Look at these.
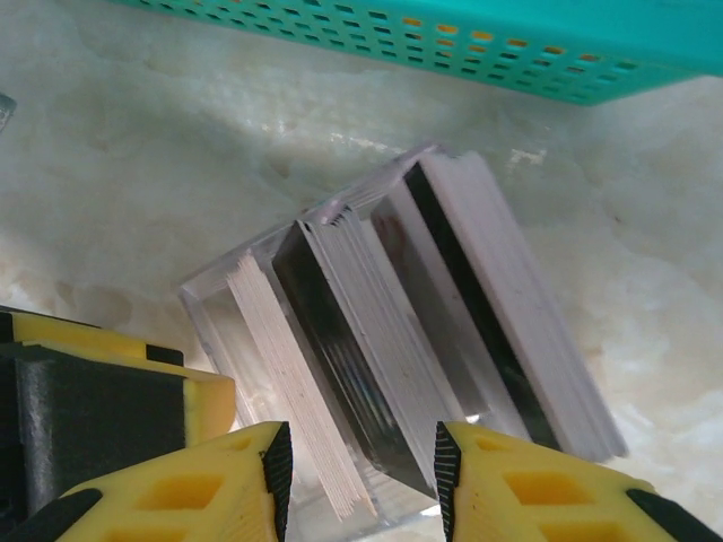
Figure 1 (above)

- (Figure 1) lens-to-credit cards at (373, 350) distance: 12 centimetres
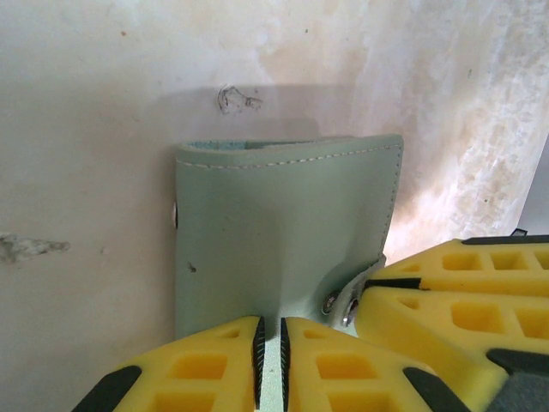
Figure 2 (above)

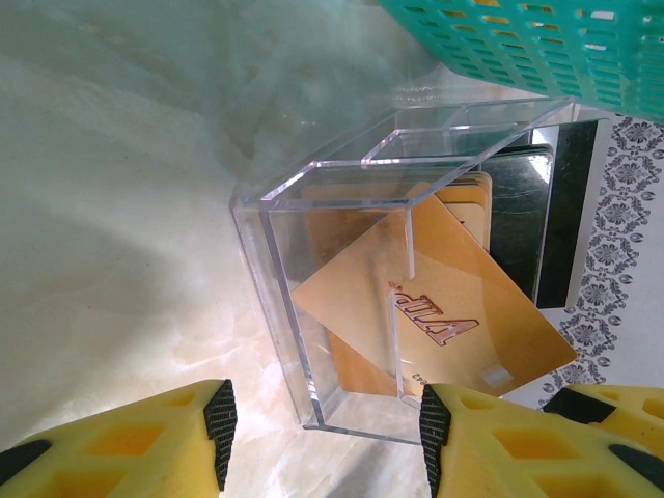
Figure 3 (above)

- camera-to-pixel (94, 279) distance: 9 centimetres
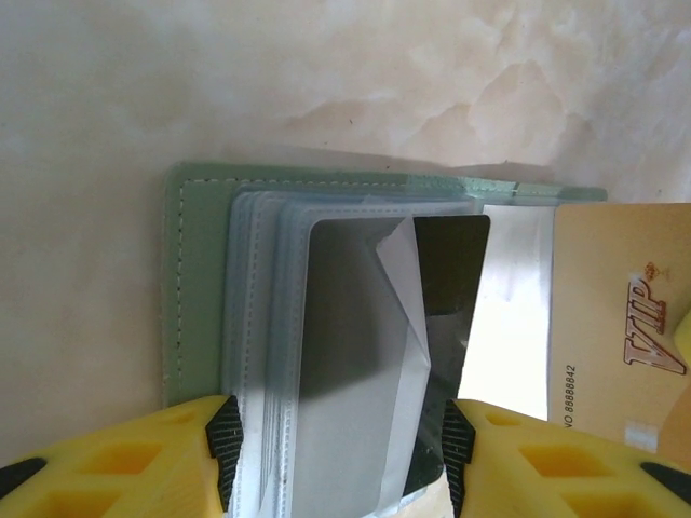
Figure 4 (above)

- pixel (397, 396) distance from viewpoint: 11 centimetres
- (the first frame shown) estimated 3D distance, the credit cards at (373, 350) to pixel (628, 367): 12 centimetres
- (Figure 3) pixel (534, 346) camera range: 13 centimetres
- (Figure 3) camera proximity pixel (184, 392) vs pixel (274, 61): pixel (184, 392)
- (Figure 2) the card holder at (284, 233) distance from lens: 8 centimetres
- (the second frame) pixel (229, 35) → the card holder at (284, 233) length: 5 centimetres
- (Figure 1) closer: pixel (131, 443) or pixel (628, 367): pixel (131, 443)
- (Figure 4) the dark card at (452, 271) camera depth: 11 centimetres
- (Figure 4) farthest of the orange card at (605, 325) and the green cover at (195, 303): the orange card
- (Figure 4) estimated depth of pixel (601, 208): 13 centimetres
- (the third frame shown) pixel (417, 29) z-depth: 15 centimetres
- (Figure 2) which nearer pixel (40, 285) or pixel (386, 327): pixel (40, 285)
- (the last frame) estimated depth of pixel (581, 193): 17 centimetres
